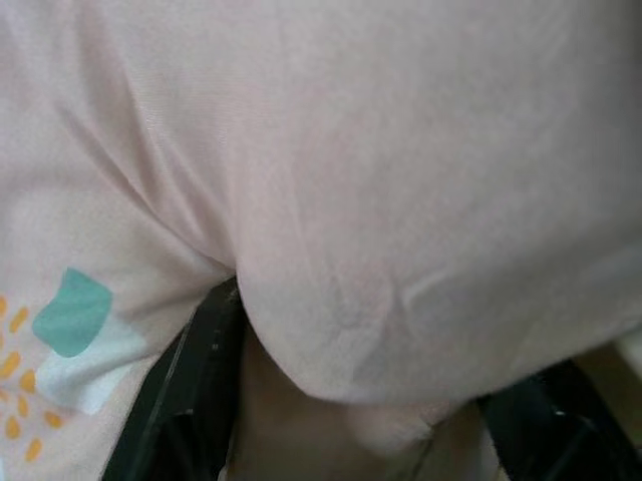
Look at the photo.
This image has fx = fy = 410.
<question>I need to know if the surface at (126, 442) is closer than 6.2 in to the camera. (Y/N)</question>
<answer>Y</answer>
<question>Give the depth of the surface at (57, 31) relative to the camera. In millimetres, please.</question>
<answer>Estimated at 87 mm.</answer>
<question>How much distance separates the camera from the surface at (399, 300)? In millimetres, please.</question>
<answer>It's about 58 mm away.</answer>
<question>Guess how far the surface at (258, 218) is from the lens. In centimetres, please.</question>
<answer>Roughly 7.0 cm from the viewpoint.</answer>
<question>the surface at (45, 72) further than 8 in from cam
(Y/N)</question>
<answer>N</answer>
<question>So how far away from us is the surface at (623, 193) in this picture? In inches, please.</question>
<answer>I'd estimate 2.4 in.</answer>
